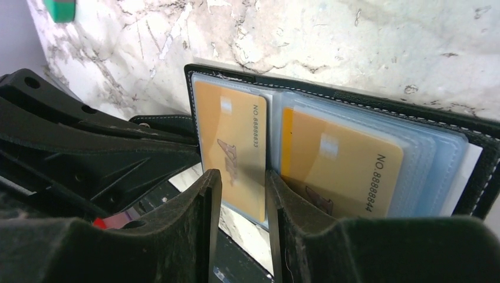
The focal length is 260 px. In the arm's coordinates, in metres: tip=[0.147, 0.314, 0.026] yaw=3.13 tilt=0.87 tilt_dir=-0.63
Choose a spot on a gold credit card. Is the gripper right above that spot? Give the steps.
Gold credit card: pixel (232, 110)
Spot straight below the gripper: (249, 171)
Offset right in the picture ≈ -0.010 m
Offset up in the picture ≈ 0.036 m
Picture right, in the arm's axes = (cos(yaw), sin(yaw)) = (cos(3.13), sin(3.13)) = (-1.000, 0.012)
Picture up, in the arm's axes = (-sin(yaw), cos(yaw)) = (-0.012, -1.000)
Move = offset right × picture right + offset up × picture up = -0.010 × (-1.000, 0.012) + 0.036 × (-0.012, -1.000) = (0.010, -0.036) m
Target = tip + move = (0.147, 0.314) + (0.010, -0.036) = (0.157, 0.278) m
Length of the move = √(0.010² + (-0.036)²) = 0.037 m
Lined up (within 0.02 m)? 0.037 ≥ 0.02, so no
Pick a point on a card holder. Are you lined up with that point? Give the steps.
Card holder: pixel (480, 130)
Spot straight below the gripper: (249, 171)
Offset right in the picture ≈ 0.093 m
Offset up in the picture ≈ 0.049 m
Picture right, in the arm's axes = (cos(yaw), sin(yaw)) = (cos(3.13), sin(3.13)) = (-1.000, 0.012)
Picture up, in the arm's axes = (-sin(yaw), cos(yaw)) = (-0.012, -1.000)
Move = offset right × picture right + offset up × picture up = 0.093 × (-1.000, 0.012) + 0.049 × (-0.012, -1.000) = (-0.094, -0.048) m
Target = tip + move = (0.147, 0.314) + (-0.094, -0.048) = (0.053, 0.266) m
Length of the move = √((-0.094)² + (-0.048)²) = 0.106 m
Lined up (within 0.02 m)? 0.106 ≥ 0.02, so no
